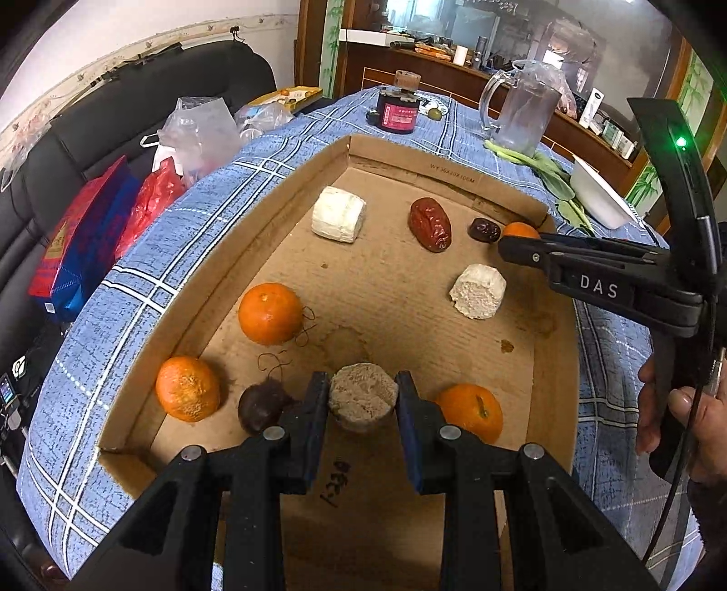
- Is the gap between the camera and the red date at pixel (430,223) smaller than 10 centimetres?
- nope
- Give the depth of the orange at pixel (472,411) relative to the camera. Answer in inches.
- 4.2 inches
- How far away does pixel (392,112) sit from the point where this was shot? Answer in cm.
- 30.1 centimetres
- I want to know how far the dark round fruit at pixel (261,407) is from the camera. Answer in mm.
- 107 millimetres
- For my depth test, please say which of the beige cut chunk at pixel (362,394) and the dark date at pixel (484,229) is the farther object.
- the dark date
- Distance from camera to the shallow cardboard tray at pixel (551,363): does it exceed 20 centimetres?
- nope
